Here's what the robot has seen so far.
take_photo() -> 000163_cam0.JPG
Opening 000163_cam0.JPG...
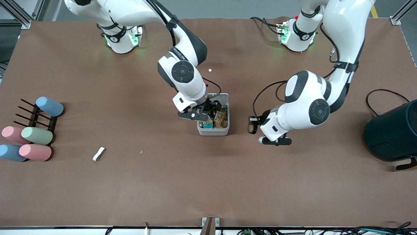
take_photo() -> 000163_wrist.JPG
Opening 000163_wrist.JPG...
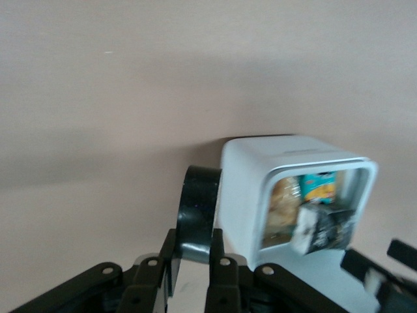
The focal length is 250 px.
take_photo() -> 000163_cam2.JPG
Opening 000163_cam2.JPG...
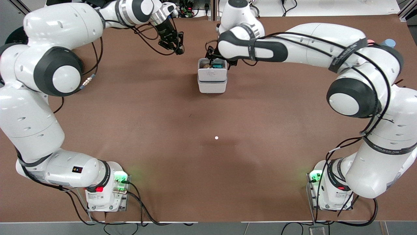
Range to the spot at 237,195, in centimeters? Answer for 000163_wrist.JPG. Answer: 29.4
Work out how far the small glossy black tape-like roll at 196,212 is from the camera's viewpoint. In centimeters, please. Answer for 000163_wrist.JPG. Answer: 13.1
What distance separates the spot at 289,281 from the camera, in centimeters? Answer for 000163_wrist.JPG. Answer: 10.3
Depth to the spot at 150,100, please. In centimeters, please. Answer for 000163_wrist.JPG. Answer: 29.2
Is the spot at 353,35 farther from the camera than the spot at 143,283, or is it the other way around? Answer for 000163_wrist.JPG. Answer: spot at 353,35
